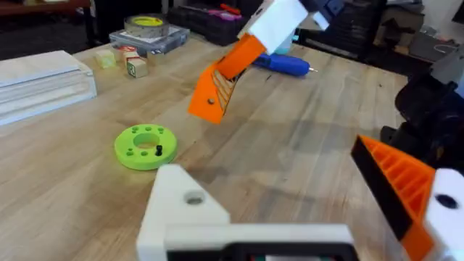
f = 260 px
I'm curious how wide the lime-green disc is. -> Around 8.6 cm across.
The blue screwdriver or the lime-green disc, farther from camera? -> Looks like the blue screwdriver.
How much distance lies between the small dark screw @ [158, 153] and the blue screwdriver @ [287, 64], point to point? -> That's roughly 44.9 cm.
